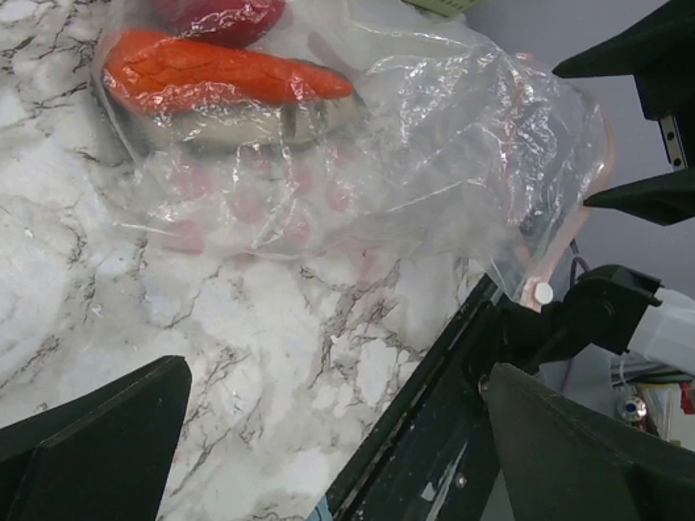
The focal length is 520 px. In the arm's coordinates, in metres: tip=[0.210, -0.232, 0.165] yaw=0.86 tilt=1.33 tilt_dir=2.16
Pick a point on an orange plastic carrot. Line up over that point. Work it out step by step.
Orange plastic carrot: at (159, 71)
Where the gripper would land: (113, 422)
Gap right in the image ≈ -0.022 m (measured in the arm's xy plane; from this camera angle, the point appears right of the landing spot)
Gap up in the image ≈ 0.168 m
Image right, in the arm's axes = (cos(yaw), sin(yaw)) = (cos(0.86), sin(0.86)) = (0.652, 0.758)
Image up, in the arm's axes = (-sin(yaw), cos(yaw)) = (-0.758, 0.652)
Move = gap right × image right + gap up × image up = -0.022 × (0.652, 0.758) + 0.168 × (-0.758, 0.652) = (-0.142, 0.093) m
New position = tip + move = (0.210, -0.232) + (-0.142, 0.093) = (0.068, -0.139) m
Distance to move = √((-0.142)² + 0.093²) = 0.170 m
Lined up before moving (within 0.02 m)? 0.170 ≥ 0.02, so no
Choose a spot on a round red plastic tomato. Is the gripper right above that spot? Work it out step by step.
Round red plastic tomato: at (224, 16)
Where the gripper would land: (113, 422)
Gap right in the image ≈ 0.001 m
Gap up in the image ≈ 0.215 m
Image right, in the arm's axes = (cos(yaw), sin(yaw)) = (cos(0.86), sin(0.86)) = (0.652, 0.758)
Image up, in the arm's axes = (-sin(yaw), cos(yaw)) = (-0.758, 0.652)
Move = gap right × image right + gap up × image up = 0.001 × (0.652, 0.758) + 0.215 × (-0.758, 0.652) = (-0.162, 0.141) m
New position = tip + move = (0.210, -0.232) + (-0.162, 0.141) = (0.048, -0.091) m
Distance to move = √((-0.162)² + 0.141²) = 0.215 m
Lined up (within 0.02 m)? 0.215 ≥ 0.02, so no
